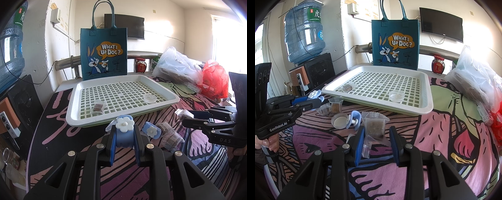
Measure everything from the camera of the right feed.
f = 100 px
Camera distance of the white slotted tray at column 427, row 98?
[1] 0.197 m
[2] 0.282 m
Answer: 1
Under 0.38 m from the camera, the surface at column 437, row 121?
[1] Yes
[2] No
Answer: 1
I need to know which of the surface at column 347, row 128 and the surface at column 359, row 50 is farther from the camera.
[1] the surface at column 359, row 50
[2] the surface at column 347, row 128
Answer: 1
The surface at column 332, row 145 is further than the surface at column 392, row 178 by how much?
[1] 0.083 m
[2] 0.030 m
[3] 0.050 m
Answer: 3
